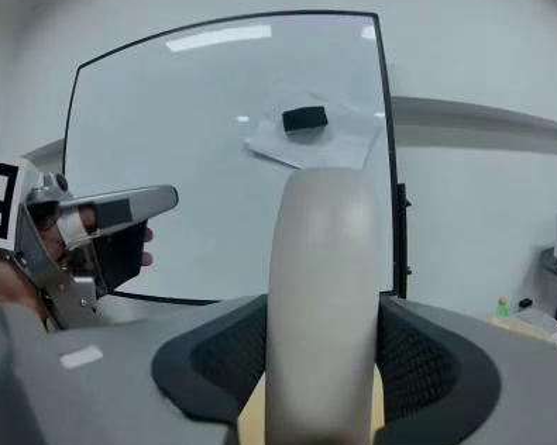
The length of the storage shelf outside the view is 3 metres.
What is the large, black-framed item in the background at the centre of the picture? A whiteboard
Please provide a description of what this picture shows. A gripper with black ridged fingers holds a pale, rounded, elongated object in front of a whiteboard, while a hand with another gripping device is visible at the left.
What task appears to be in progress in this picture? Gripping a pale, rounded object
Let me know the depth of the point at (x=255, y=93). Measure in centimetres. 54.2 cm
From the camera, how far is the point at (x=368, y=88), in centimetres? 48.8 cm
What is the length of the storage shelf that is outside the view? The storage shelf is 3 metres long.
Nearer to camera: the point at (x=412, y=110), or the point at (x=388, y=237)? the point at (x=388, y=237)
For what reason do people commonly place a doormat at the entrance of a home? People commonly place a doormat at the entrance so that dirt and moisture may be wiped from shoes.
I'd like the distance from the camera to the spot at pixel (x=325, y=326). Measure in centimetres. 8.1 cm
